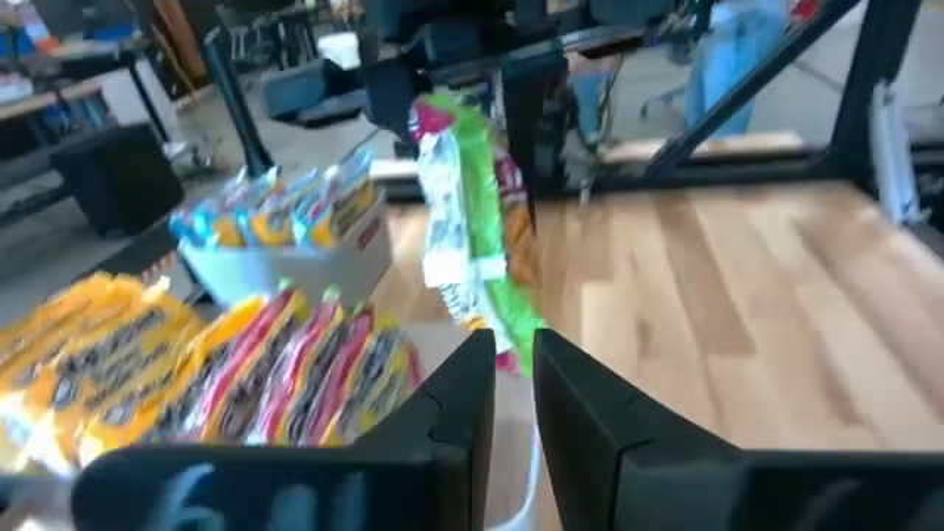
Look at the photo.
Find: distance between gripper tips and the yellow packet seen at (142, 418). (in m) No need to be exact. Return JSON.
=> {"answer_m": 0.25}
